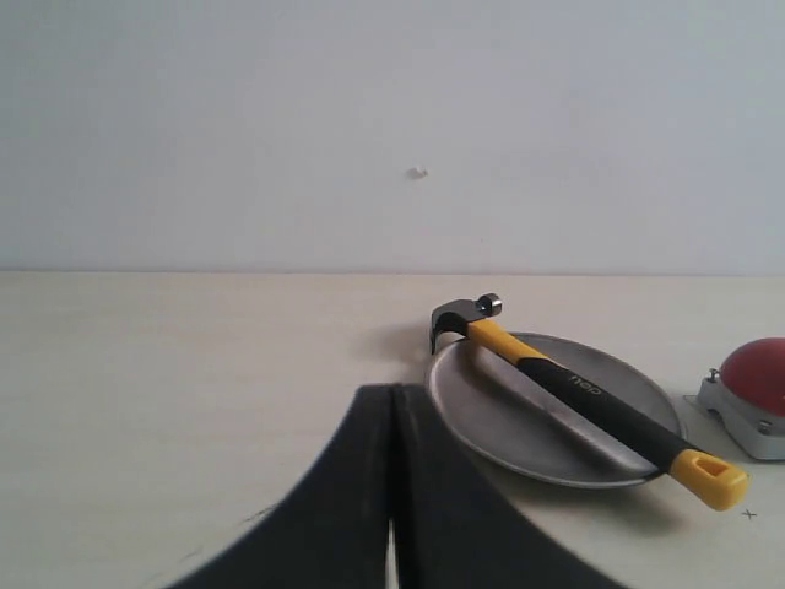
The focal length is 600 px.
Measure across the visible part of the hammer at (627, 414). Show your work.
True span: about 28.3 cm
Endpoints: (436, 308), (747, 481)
Span in pixels = sqrt((747 - 436)^2 + (481 - 308)^2) = 356 px
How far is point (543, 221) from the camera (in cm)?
71.3
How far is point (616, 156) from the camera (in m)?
0.690
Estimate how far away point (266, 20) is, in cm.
56.1
